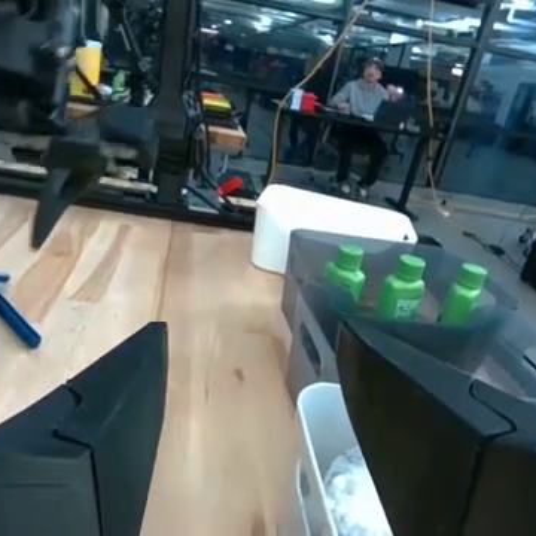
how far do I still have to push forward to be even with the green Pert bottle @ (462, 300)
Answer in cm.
Still 30.1 centimetres.
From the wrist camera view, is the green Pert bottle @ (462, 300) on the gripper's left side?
no
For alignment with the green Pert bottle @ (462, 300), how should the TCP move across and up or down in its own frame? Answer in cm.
Move the gripper 20.9 centimetres to the right and 12.6 centimetres down.
